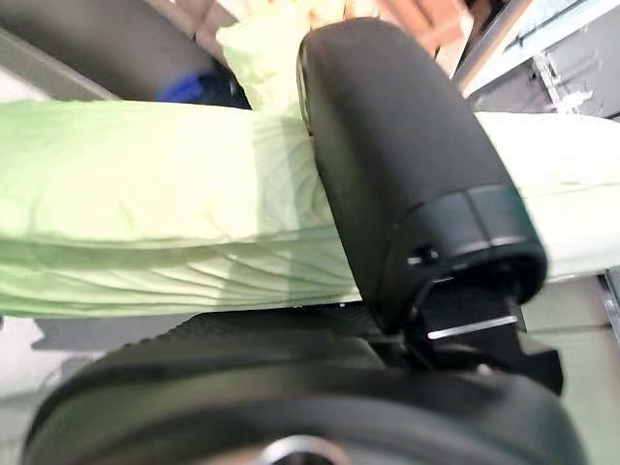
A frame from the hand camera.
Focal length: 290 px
The camera is separated from the point at (87, 325) by 19.1 inches.
The point at (225, 91) lies at roughly 19.3 inches from the camera.
The point at (87, 325) lies at a distance from the point at (225, 91) of about 17.7 inches.
